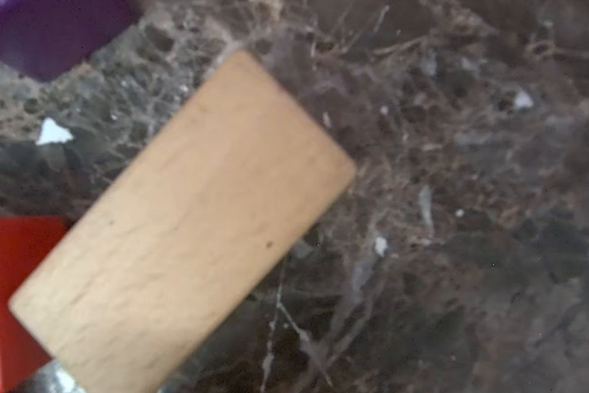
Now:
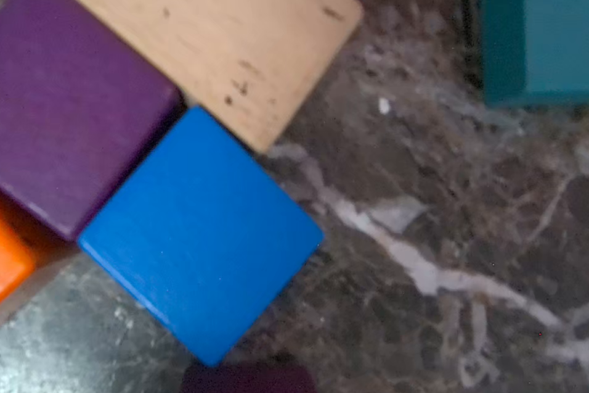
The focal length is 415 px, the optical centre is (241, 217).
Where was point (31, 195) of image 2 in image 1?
out of view
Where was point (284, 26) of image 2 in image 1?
out of view
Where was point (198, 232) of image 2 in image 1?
out of view
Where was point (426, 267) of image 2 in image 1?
out of view
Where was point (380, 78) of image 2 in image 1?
out of view
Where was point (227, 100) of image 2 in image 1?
out of view
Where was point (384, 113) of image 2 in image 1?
out of view
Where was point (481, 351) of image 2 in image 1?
out of view
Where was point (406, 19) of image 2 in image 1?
out of view
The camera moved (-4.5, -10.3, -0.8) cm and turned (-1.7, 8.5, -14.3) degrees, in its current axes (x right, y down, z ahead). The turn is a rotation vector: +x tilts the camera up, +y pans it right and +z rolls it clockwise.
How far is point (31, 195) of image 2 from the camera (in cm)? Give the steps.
Match in image 1: out of view, so can't triangulate
Depth: about 6.6 cm
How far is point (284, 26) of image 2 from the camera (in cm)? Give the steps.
Match in image 1: out of view, so can't triangulate
Depth: about 6.9 cm
